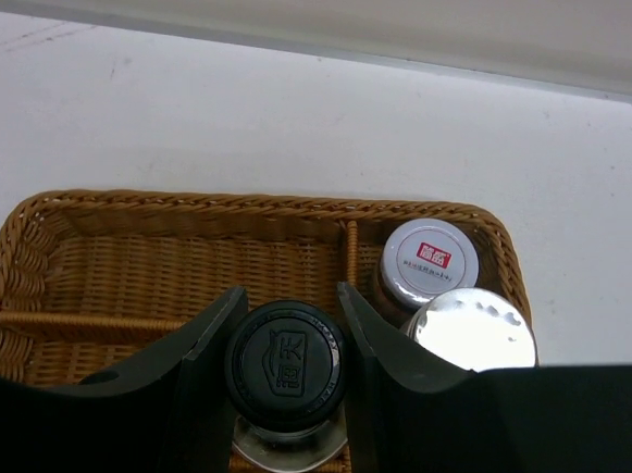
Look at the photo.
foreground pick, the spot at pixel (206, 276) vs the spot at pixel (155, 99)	The spot at pixel (206, 276).
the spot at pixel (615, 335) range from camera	364 mm.
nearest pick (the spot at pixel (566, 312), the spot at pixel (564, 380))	The spot at pixel (564, 380).
